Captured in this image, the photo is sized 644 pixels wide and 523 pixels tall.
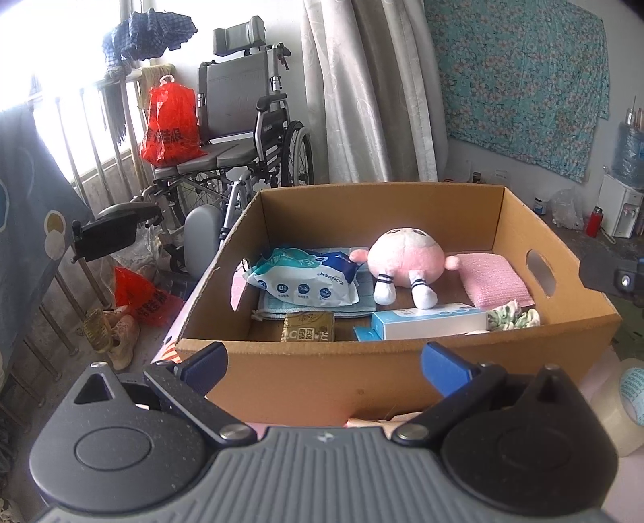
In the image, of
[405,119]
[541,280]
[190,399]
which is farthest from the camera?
[405,119]

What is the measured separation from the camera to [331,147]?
1.104 m

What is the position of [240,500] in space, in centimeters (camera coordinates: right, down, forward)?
(-1.4, 3.9, 4.0)

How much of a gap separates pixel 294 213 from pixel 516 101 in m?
1.609

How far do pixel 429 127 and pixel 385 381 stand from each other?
0.916 meters

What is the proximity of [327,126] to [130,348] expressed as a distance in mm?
1168

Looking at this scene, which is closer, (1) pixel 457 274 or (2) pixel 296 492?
(2) pixel 296 492

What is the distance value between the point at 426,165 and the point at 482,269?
695 mm

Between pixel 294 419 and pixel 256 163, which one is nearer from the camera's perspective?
pixel 294 419

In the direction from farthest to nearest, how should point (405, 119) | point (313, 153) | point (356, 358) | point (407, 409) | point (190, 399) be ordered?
1. point (313, 153)
2. point (405, 119)
3. point (407, 409)
4. point (356, 358)
5. point (190, 399)

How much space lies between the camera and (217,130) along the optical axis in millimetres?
1362

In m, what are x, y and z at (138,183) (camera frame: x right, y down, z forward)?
(-1.063, -0.534, 1.420)

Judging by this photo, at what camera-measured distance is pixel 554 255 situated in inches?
10.93

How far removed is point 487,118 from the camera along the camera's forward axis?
1.301 metres

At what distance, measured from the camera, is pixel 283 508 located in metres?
0.039

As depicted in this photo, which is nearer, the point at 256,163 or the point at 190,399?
the point at 190,399

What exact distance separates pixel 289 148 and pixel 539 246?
1107 mm

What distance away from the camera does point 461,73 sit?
1.177m

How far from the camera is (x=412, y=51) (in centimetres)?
71.5

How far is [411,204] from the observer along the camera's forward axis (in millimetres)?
426

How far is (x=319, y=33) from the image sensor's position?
771mm

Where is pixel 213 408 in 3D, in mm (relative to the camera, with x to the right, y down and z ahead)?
(-29, 36, 70)

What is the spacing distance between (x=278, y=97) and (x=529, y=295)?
1175 mm
